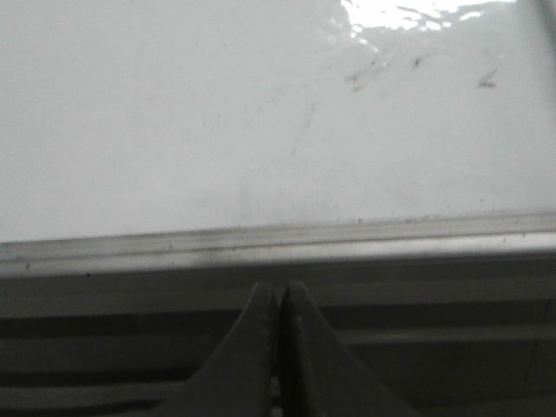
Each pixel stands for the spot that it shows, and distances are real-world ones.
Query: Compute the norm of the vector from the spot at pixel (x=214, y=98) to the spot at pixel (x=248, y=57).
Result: Approx. 29 millimeters.
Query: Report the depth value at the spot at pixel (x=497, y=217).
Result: Approx. 207 millimeters.
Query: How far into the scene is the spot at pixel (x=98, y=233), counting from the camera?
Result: Approx. 234 millimeters.
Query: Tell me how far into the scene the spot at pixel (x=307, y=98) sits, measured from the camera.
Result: Approx. 226 millimeters.
